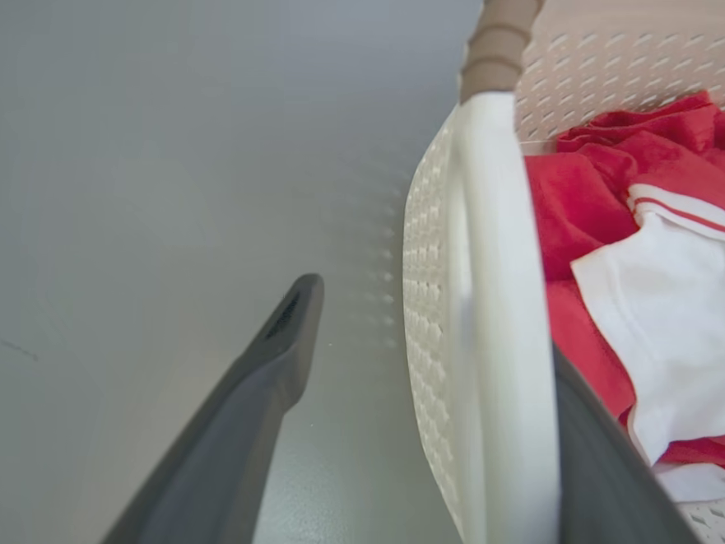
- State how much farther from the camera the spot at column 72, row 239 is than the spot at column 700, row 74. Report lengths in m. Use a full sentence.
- The difference in camera distance, the spot at column 72, row 239 minus the spot at column 700, row 74, is 0.082 m.
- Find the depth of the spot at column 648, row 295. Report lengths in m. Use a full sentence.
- Relative to the camera, the spot at column 648, row 295 sits at a depth of 0.157 m.
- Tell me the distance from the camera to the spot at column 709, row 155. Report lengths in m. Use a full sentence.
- The spot at column 709, row 155 sits 0.185 m from the camera.
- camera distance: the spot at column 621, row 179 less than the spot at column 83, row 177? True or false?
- True.
